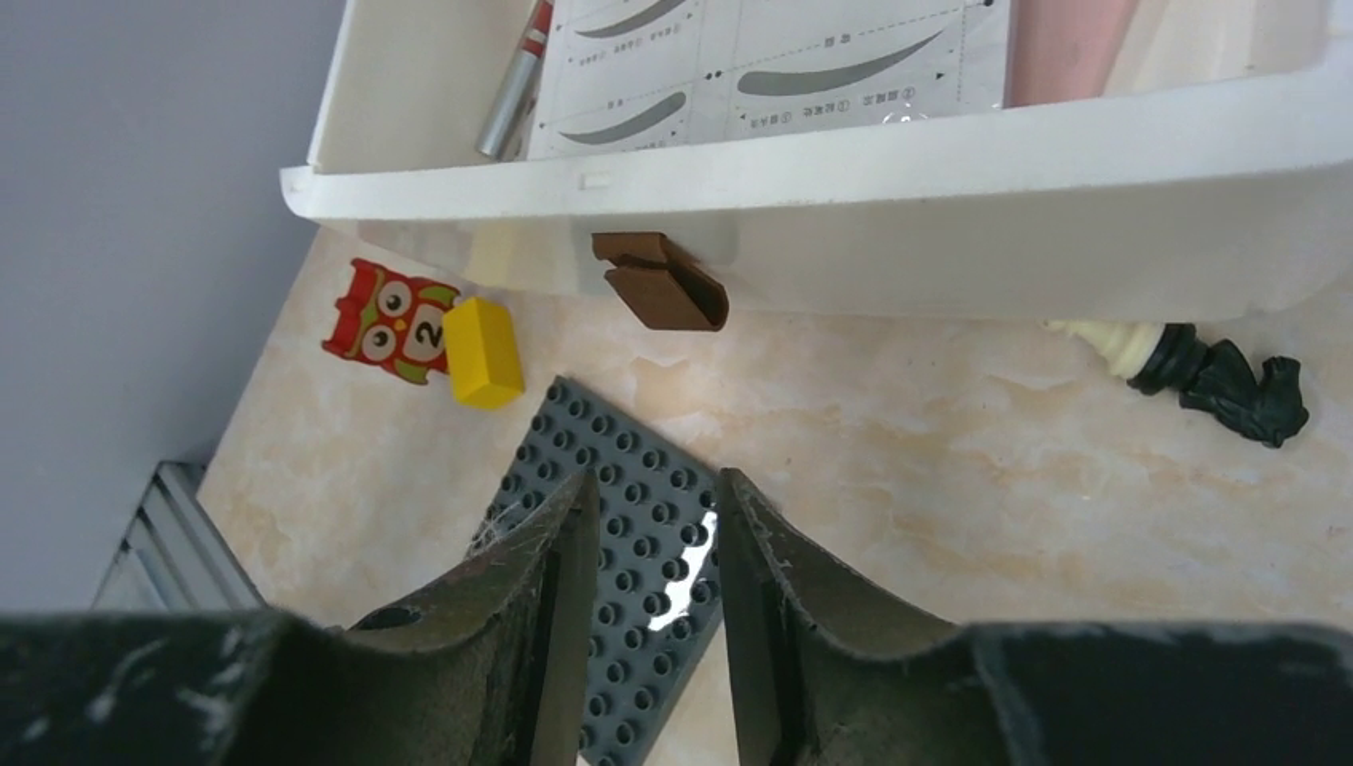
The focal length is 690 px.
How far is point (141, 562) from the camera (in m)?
0.518
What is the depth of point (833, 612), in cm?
7.7
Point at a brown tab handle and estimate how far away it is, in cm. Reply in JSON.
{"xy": [674, 296], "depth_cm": 16.5}
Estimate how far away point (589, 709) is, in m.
0.281
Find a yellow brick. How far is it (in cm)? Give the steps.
Pixel: (476, 323)
Edge pixels: (471, 298), (491, 408)
Apparent size = √((491 − 471)² + (408 − 298)²) = 112 px
Actual size ≈ 5.6 cm
Distance = focal length × actual size ÷ apparent size = 690 × 5.6 ÷ 112 = 34.5 cm
